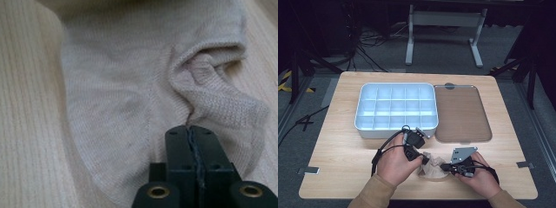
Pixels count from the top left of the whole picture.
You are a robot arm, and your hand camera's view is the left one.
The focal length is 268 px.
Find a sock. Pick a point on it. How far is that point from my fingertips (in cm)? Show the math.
Where the fingertips would meet: pixel (185, 146), depth ≈ 11.2 cm
Sock: pixel (126, 94), depth ≈ 11.5 cm
Ahead = object depth − fingertip depth = 11.5 − 11.2 = 0.3 cm
Right of the fingertips ≈ -2.5 cm
Down from the fingertips ≈ -2.2 cm
Straight-line distance = √(ahead² + right² + down²) = √(0.3² + (-2.5)² + (-2.2)²) = 3.3 cm
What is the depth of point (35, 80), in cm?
13.1
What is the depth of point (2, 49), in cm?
13.8
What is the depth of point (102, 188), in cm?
10.1
